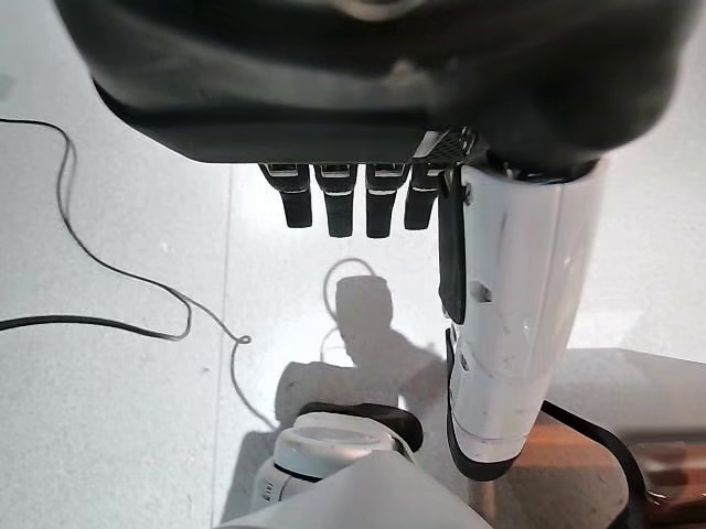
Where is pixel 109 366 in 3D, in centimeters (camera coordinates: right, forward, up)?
(-39.4, 55.9, -16.7)

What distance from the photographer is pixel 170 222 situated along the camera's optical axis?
2.014ft

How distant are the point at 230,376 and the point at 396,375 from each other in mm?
257

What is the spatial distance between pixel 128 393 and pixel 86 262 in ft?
0.753

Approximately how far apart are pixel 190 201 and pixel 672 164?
0.859m

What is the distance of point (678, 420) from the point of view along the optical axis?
21.40 inches

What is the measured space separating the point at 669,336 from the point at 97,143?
3.363ft

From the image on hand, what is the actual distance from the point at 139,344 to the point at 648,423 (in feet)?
2.613

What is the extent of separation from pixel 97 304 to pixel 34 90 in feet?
1.455

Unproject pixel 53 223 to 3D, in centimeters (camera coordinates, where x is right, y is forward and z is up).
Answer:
(-52.8, 61.3, 6.2)

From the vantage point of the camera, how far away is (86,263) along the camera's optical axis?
597mm

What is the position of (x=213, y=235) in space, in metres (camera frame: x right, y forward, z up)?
(-0.253, 0.609, 0.041)

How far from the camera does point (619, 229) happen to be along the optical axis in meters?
0.625

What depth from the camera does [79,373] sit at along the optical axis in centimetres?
55.8

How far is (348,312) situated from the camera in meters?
0.580

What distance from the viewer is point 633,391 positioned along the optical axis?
559 mm

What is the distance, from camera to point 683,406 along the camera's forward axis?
0.548 m

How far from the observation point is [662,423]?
54.4cm
